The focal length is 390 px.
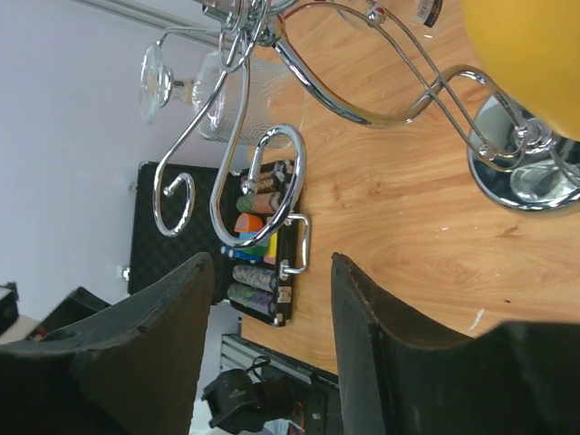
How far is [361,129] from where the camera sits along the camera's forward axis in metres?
0.592

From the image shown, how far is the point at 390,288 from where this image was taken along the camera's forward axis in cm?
51.7

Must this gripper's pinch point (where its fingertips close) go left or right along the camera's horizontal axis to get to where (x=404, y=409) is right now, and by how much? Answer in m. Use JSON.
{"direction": "right", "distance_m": 0.026}

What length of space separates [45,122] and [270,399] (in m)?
0.678

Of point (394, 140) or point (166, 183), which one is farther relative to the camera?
point (166, 183)

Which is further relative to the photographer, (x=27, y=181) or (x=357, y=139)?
(x=27, y=181)

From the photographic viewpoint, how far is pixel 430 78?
1.611 feet

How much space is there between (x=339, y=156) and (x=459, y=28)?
243mm

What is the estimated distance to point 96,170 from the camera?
80.6 centimetres

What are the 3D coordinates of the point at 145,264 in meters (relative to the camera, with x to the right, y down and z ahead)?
(-0.305, 0.099, 0.815)

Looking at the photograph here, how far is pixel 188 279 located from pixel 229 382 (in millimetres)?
550

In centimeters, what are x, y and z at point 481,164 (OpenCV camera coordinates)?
(19.9, -5.5, 40.6)

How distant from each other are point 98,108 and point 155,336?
86.1 centimetres

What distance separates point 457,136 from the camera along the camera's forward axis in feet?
1.486

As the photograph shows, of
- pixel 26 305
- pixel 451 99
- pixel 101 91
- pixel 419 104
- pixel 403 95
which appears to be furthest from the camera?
pixel 101 91

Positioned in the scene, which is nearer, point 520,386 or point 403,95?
point 520,386

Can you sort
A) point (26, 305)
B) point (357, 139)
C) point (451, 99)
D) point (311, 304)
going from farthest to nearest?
point (26, 305), point (311, 304), point (357, 139), point (451, 99)

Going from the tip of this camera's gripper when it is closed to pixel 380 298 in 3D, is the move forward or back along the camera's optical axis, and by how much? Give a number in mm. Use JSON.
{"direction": "back", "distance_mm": 52}

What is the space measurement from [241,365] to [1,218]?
55.8 cm

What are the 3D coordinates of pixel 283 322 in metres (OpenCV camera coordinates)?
(-0.012, 0.185, 0.688)

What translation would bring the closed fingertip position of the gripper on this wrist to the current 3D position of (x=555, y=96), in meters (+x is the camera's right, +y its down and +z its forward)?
(0.113, -0.065, 0.004)

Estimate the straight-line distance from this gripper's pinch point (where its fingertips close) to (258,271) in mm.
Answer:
593

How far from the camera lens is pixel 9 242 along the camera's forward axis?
0.717 meters

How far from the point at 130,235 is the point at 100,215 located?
74mm

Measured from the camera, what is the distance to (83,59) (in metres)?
0.803

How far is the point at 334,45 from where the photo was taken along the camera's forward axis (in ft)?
2.187

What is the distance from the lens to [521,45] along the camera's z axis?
5.56 inches
